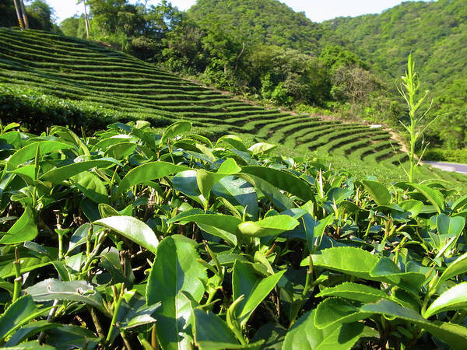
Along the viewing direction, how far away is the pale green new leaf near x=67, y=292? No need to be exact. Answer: Roughly 24 cm.
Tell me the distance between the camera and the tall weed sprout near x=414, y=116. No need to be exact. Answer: Depth: 69 cm.
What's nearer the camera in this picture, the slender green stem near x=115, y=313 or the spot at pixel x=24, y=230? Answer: the slender green stem near x=115, y=313
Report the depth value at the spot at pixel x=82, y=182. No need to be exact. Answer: 39 cm from the camera.
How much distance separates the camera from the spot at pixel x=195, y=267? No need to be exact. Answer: About 27 cm.
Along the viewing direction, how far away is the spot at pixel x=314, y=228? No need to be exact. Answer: Roughly 33 cm.
